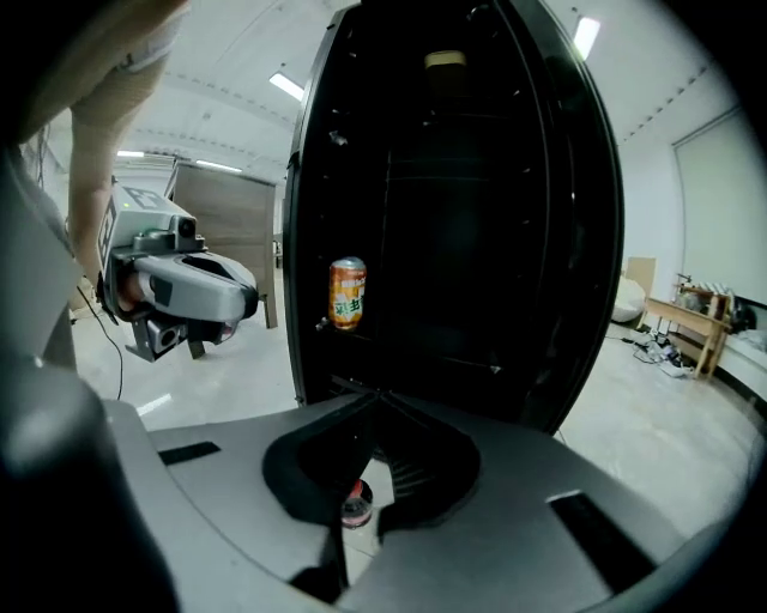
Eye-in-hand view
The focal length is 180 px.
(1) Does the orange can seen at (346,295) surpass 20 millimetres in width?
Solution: Yep
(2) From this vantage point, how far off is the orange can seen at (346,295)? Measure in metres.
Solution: 0.285
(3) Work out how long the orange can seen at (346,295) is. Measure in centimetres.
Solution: 12.4
